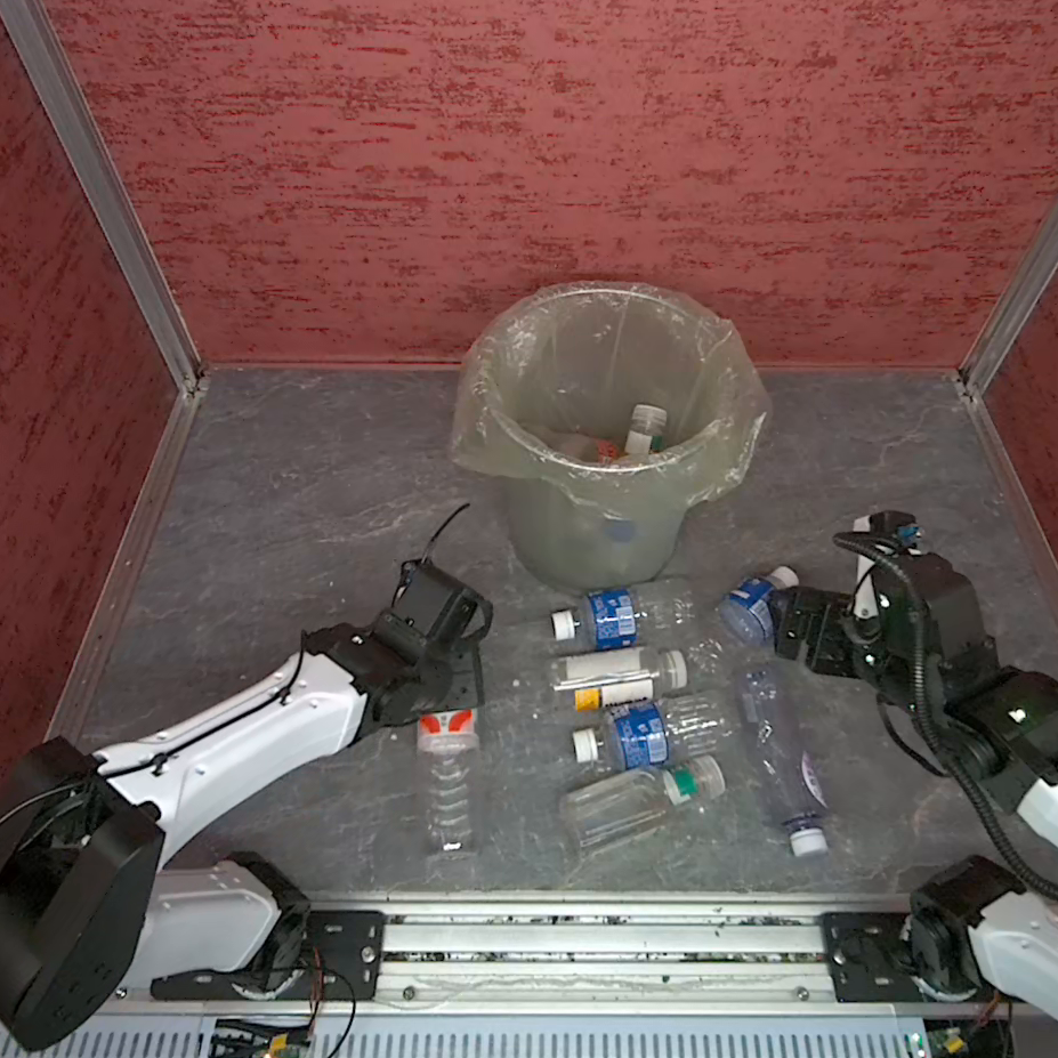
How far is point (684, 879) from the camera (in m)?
0.81
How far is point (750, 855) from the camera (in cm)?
81.9
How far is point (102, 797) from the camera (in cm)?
46.1
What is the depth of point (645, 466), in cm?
76.6
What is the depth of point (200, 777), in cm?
47.9
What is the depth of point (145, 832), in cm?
42.9
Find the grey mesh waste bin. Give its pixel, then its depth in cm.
(604, 414), 102.1 cm
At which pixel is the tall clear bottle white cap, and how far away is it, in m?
(792, 751), 0.885 m
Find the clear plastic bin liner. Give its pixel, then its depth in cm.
(620, 402), 101.0 cm
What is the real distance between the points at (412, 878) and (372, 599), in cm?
31.8
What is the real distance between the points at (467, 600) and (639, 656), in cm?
30.1
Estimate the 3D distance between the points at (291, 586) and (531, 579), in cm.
29.4
